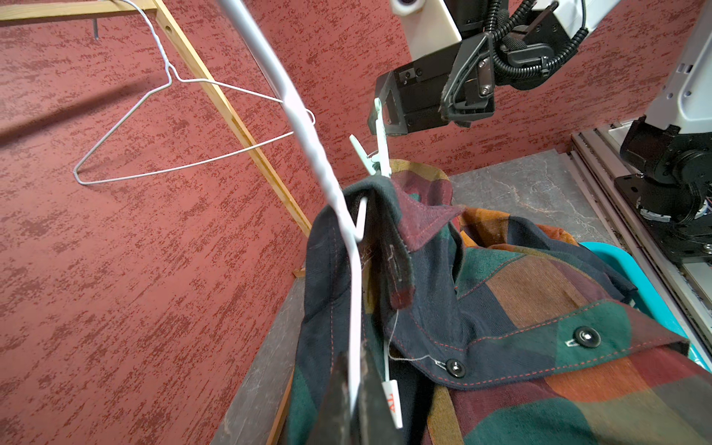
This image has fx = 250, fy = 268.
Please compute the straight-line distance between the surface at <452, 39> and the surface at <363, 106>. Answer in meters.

About 0.57 meters.

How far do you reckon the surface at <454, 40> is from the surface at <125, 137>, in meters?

Straight line: 0.55 meters.

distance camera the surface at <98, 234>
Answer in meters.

The camera is 0.40 meters from the surface at <98, 234>.

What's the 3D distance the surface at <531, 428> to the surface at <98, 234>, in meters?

Best guess: 0.58 meters.

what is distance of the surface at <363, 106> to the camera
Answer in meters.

About 0.77 meters from the camera.

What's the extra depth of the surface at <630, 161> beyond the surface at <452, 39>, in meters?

I'd say 0.14 meters.

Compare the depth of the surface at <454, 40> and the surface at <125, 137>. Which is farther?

That would be the surface at <125, 137>.

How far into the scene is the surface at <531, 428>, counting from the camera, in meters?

Its depth is about 0.14 meters.

